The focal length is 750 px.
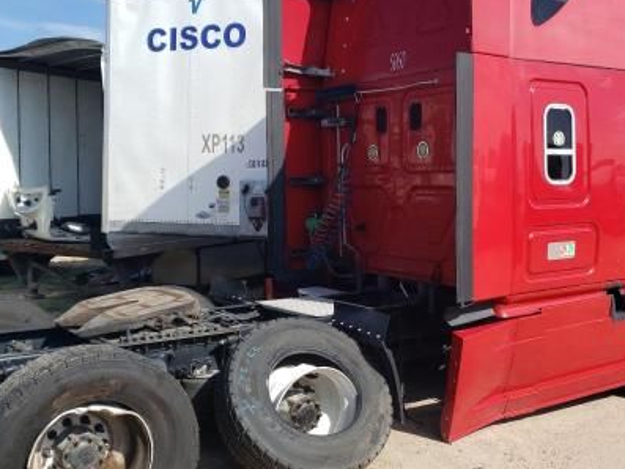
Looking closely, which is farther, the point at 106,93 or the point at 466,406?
the point at 106,93

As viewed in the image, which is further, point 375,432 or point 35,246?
point 35,246

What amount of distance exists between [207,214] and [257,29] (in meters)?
1.62

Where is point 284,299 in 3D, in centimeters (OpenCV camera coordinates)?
(-21, 49, 565)

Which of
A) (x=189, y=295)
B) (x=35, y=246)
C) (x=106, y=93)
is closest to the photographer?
(x=189, y=295)

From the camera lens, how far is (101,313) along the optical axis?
486 cm

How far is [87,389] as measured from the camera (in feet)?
12.0

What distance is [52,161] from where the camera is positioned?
1083cm

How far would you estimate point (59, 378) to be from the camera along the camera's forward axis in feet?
11.8

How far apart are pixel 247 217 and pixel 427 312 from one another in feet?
5.66

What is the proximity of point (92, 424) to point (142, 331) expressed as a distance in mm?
935

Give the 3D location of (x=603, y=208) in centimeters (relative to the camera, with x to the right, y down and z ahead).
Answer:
(211, -19, 531)

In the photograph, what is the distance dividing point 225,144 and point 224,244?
4.71ft

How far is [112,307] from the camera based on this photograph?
16.3 ft

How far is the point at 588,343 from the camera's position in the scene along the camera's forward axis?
17.5ft

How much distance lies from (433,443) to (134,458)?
6.54 ft

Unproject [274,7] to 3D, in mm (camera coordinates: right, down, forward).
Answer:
(-300, -1828, 6026)

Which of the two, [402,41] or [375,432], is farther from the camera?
[402,41]

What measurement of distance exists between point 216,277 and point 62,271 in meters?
5.48

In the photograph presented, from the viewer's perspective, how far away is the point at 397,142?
18.0ft

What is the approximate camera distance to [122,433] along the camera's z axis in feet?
12.7

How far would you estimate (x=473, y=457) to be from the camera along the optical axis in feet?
15.3

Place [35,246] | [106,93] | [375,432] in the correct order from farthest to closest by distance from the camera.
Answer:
[35,246], [106,93], [375,432]
